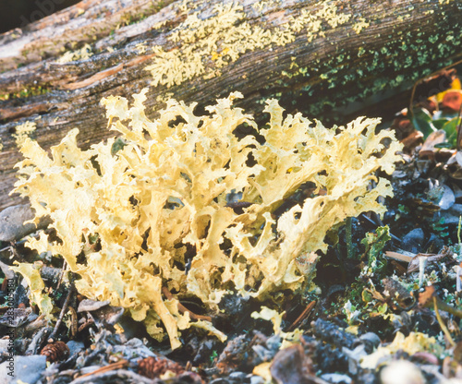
**Question:** Tell me how far into the scene the point at (199, 320) sits, measured from the camera. (in cm)
**Answer:** About 11 cm.

**Question:** Estimate how far the point at (199, 320) lies from the white lichen fragment located at (197, 209) in the physical scene. (in cm)
**Answer:** About 2 cm.

**Question:** What's the camera's distance to the white lichen fragment located at (197, 209) (cm)?
**Answer:** About 12 cm.

**Question:** Can you estimate how far the small pinecone located at (158, 367) is from the point at (286, 55) (cm)?
**Answer:** About 9 cm.

**Question:** Estimate the distance between the camera and the small pinecone located at (158, 367). (in cm)
**Answer:** About 10 cm.

**Question:** How far off is the point at (17, 329) from whoever took this picture (cm)?
**Answer:** About 12 cm.

**Question:** What distance is the point at (286, 55) from the camera at (cm)?
**Answer:** About 16 cm.

